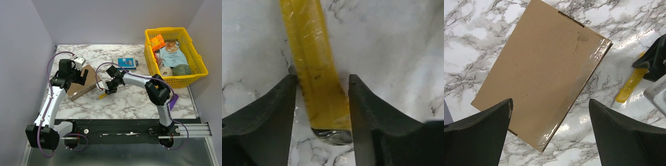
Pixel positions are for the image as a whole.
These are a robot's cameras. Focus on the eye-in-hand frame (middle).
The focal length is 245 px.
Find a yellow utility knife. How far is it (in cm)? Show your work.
Position in the image: (309, 34)
Opposite edges: (285, 28), (324, 19)
Size in the image = sqrt((324 - 285)^2 + (28 - 19)^2) = 40 px
Actual size: about 2.2 cm
Depth = focal length * actual size / size in the image = 245 * 2.2 / 40 = 13.5 cm
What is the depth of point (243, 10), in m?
0.141
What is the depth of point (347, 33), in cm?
15.2
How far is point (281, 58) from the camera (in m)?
0.150
